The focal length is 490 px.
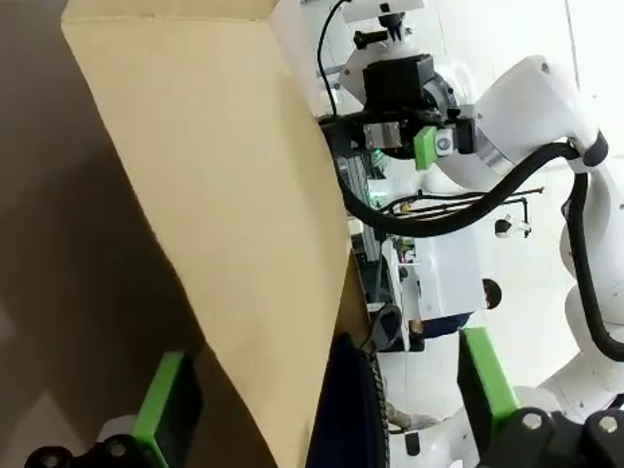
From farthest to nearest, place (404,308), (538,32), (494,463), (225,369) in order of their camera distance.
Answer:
1. (538,32)
2. (404,308)
3. (225,369)
4. (494,463)

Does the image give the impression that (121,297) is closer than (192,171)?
No

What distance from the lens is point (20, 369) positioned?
0.492 ft

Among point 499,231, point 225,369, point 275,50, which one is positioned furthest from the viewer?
point 499,231

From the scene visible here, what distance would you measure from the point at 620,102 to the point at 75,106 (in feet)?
14.274

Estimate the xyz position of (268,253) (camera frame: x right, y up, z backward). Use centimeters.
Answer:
(-1.7, -0.8, -19.4)

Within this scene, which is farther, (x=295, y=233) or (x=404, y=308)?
(x=404, y=308)

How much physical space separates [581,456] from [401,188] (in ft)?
7.622

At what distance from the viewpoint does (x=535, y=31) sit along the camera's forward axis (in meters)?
3.377

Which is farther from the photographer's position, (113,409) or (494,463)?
(113,409)

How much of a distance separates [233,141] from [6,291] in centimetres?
10.3

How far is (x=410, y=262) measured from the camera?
2.687m

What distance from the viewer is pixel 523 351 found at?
3753mm

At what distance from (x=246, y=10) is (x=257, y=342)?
18.0cm

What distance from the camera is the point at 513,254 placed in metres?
3.642

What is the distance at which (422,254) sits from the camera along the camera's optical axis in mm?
2679

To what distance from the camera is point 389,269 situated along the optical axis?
8.113 feet

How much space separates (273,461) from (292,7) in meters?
0.661

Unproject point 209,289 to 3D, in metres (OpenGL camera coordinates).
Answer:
(-0.029, -0.016, -0.136)

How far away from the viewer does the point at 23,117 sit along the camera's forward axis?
0.544ft

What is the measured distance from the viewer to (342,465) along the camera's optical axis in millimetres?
286

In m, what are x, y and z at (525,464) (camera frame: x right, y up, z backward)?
(0.042, -0.046, -0.083)

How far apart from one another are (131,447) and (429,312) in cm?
253.7
